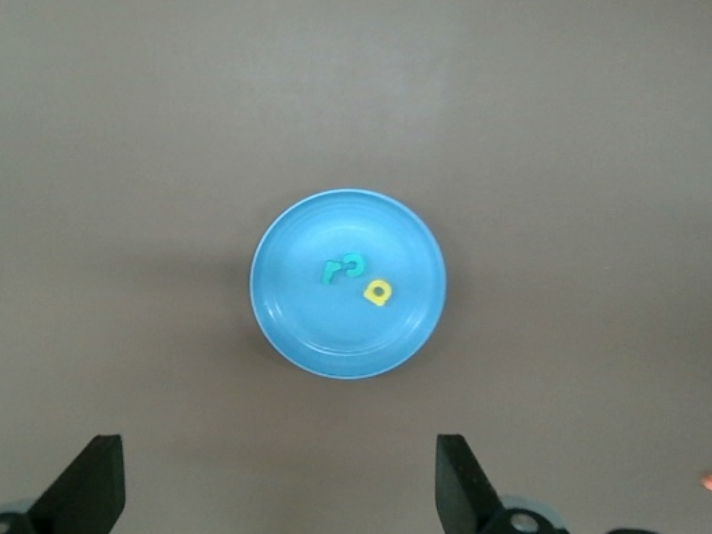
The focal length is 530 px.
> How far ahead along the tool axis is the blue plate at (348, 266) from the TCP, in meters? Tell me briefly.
Still 0.391 m.
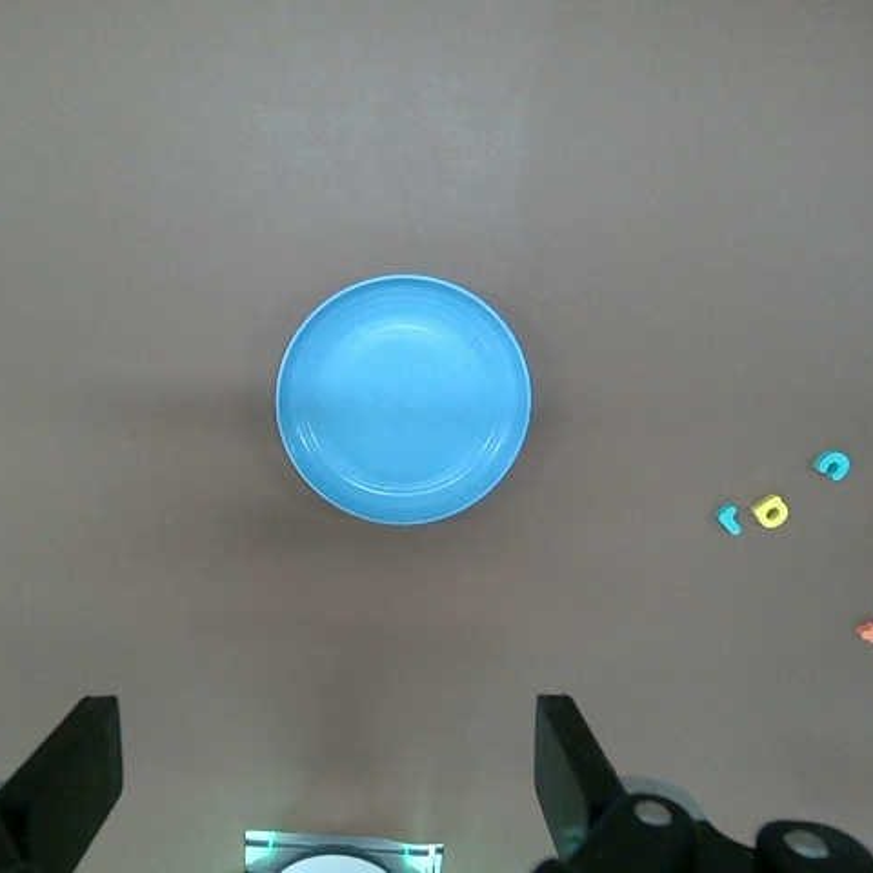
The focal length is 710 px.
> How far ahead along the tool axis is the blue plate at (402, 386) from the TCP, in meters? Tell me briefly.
Still 0.406 m.
